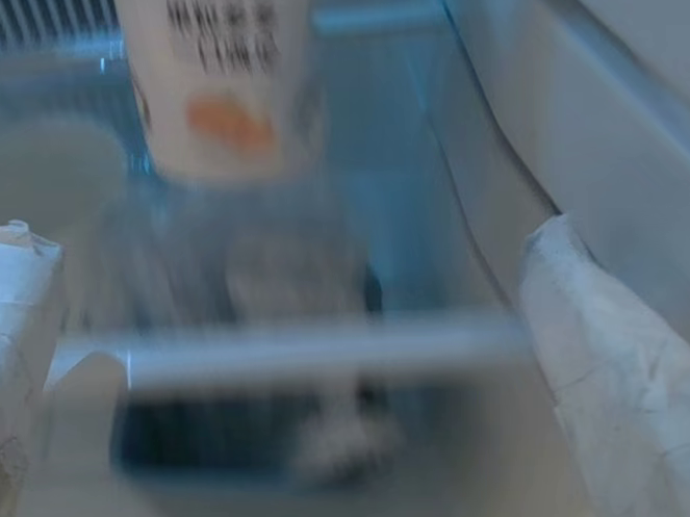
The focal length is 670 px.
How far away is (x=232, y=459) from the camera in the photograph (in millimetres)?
197

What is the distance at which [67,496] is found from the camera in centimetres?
26.0

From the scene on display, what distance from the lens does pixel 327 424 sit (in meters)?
0.180

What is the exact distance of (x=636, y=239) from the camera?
156mm

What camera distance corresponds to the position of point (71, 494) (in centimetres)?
26.0

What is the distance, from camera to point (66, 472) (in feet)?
0.871

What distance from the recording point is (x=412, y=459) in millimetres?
269
